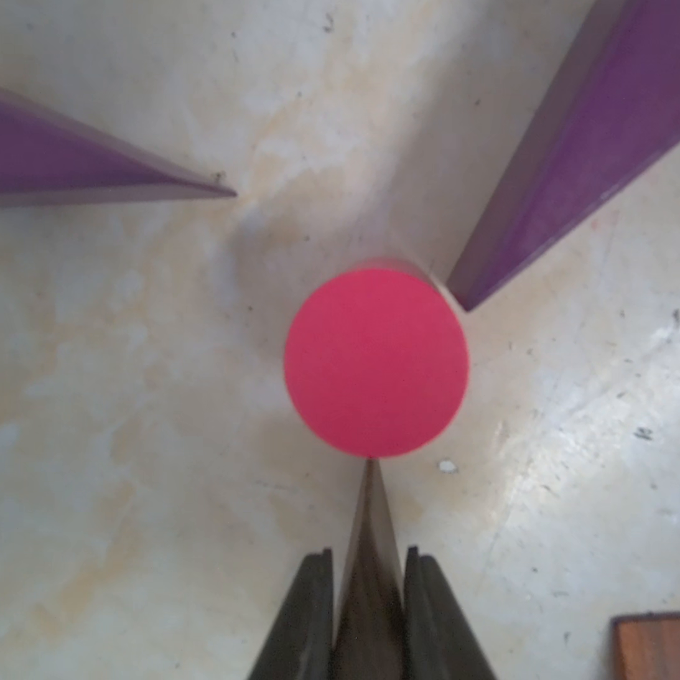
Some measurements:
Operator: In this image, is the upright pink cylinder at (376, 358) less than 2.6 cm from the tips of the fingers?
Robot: no
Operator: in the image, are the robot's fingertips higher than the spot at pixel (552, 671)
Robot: yes
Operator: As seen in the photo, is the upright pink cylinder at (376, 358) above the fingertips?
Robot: yes
